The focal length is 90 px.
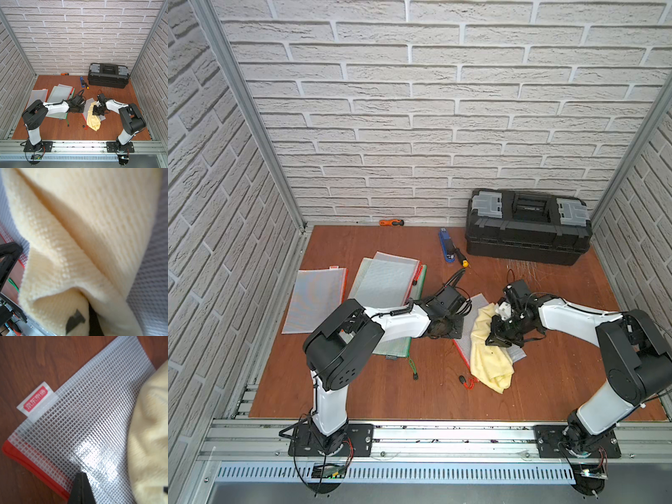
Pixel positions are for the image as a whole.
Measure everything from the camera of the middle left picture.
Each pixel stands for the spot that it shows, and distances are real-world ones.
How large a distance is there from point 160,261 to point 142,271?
0.011 m

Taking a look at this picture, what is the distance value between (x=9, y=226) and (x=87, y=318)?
124 mm

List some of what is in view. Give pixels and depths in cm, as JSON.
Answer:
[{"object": "cloth", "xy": [87, 226], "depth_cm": 5.0}]

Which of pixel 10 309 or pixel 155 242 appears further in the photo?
pixel 10 309

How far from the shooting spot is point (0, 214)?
0.111 metres

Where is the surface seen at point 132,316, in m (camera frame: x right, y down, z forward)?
(0.037, 0.045, 0.071)

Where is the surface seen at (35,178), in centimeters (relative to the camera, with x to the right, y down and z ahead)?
(-2.5, -3.5, 4.8)

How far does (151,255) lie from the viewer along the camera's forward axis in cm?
5.0

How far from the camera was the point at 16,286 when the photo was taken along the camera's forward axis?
224 mm

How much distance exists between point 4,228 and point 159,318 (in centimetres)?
18.0

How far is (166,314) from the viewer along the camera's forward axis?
6.1cm

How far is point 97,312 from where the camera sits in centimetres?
7.0

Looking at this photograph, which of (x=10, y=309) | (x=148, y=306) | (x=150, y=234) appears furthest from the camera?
(x=10, y=309)

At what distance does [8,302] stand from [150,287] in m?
0.464

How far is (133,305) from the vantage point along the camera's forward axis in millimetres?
75

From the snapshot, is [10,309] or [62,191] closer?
[62,191]

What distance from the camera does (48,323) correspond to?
6.2 cm

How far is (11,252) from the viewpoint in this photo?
118 millimetres
